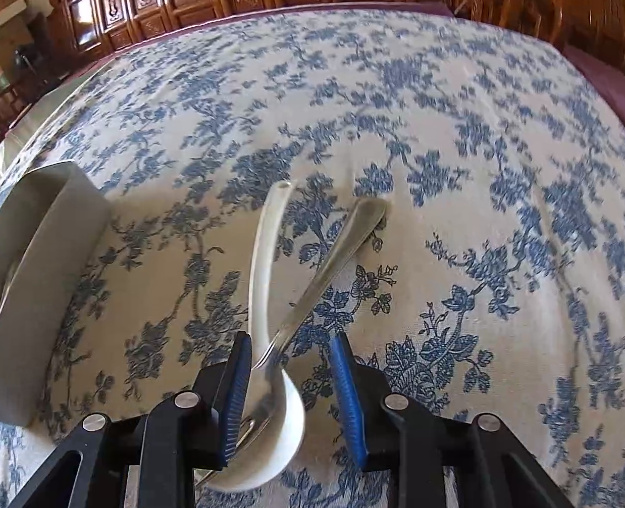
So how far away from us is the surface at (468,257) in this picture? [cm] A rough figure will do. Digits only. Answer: 16
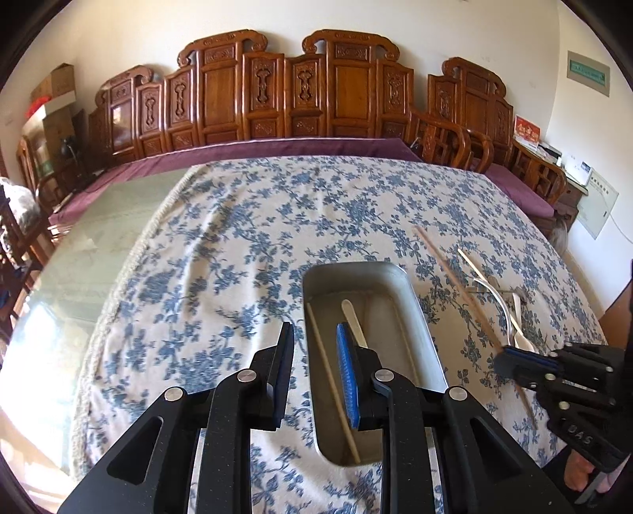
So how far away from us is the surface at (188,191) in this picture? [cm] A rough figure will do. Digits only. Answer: 50
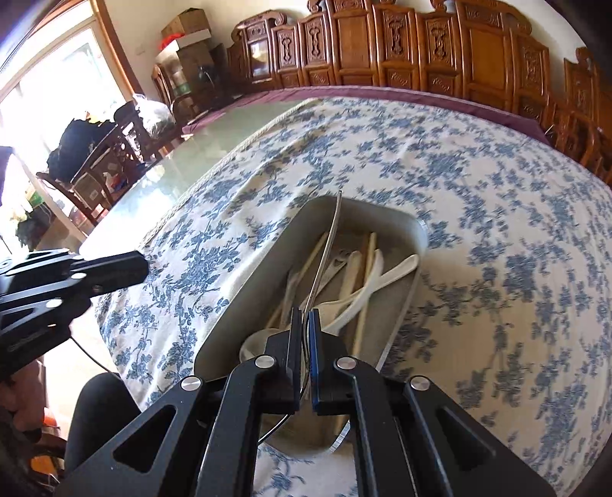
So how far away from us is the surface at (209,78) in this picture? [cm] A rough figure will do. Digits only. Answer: 121
